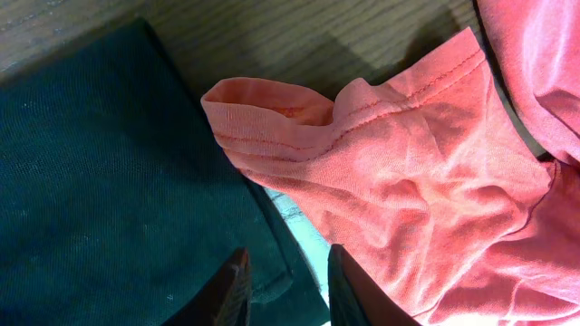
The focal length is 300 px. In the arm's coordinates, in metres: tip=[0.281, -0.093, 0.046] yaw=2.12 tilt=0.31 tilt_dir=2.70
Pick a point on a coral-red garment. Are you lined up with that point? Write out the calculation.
Coral-red garment: at (532, 26)
Spot straight below the gripper: (259, 205)
Offset right in the image ≈ 0.136 m
Offset up in the image ≈ 0.087 m
Image right, in the arm's axes = (cos(yaw), sin(yaw)) = (cos(2.12), sin(2.12)) = (-0.522, 0.853)
Image up, in the arm's axes = (-sin(yaw), cos(yaw)) = (-0.853, -0.522)
Move = offset right × image right + offset up × image up = 0.136 × (-0.522, 0.853) + 0.087 × (-0.853, -0.522) = (-0.145, 0.071) m
Goal = tip + move = (0.281, -0.093) + (-0.145, 0.071) = (0.136, -0.022) m
Distance to move = √((-0.145)² + 0.071²) = 0.161 m
Lined up (within 0.02 m)? 0.161 ≥ 0.02, so no
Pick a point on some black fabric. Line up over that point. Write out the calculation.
Black fabric: at (131, 208)
Spot straight below the gripper: (259, 205)
Offset right in the image ≈ -0.057 m
Offset up in the image ≈ 0.005 m
Image right, in the arm's axes = (cos(yaw), sin(yaw)) = (cos(2.12), sin(2.12)) = (-0.522, 0.853)
Image up, in the arm's axes = (-sin(yaw), cos(yaw)) = (-0.853, -0.522)
Move = offset right × image right + offset up × image up = -0.057 × (-0.522, 0.853) + 0.005 × (-0.853, -0.522) = (0.025, -0.051) m
Goal = tip + move = (0.281, -0.093) + (0.025, -0.051) = (0.306, -0.144) m
Distance to move = √(0.025² + (-0.051)²) = 0.057 m
Lined up already (within 0.02 m)? 0.057 ≥ 0.02, so no
